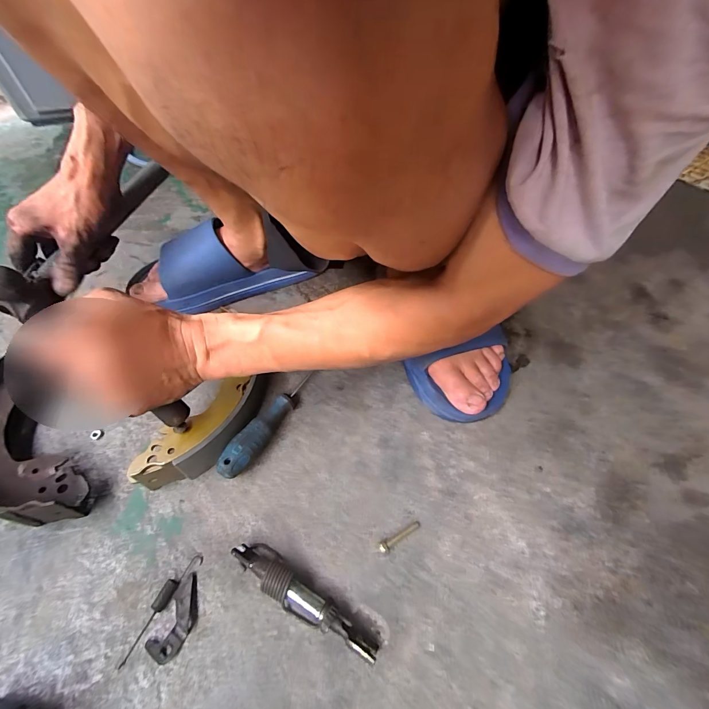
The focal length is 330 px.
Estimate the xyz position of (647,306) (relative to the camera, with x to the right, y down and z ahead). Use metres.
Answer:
(0.433, -0.071, 0.493)

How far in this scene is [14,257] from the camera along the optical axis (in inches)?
13.75

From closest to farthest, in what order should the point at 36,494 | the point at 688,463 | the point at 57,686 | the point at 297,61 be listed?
the point at 297,61 < the point at 57,686 < the point at 36,494 < the point at 688,463

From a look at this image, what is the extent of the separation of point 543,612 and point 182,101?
0.372m

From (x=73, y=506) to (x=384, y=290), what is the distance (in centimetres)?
32.2

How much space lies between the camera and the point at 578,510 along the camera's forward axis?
31.2 centimetres

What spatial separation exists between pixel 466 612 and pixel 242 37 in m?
0.346

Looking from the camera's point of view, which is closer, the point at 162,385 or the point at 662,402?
the point at 162,385

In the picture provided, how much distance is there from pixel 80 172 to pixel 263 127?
389 millimetres

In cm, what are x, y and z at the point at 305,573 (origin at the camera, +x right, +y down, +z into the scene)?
(-4.1, 18.1, 27.6)

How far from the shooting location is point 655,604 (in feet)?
0.877

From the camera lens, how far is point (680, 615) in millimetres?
262

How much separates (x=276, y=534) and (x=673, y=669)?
0.313 metres

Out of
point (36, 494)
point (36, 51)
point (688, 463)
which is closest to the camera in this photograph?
point (36, 51)

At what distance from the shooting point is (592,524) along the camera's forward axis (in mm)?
305

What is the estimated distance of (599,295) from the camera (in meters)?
0.502

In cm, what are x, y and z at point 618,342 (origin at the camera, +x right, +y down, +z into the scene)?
(35.5, -1.6, 44.8)

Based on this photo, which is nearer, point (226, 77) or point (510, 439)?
point (226, 77)

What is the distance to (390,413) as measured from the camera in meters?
0.372

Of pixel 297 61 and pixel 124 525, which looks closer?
pixel 297 61

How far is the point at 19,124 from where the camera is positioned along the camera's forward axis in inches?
32.87

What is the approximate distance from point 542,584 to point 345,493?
178 millimetres

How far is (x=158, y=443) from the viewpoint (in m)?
0.324
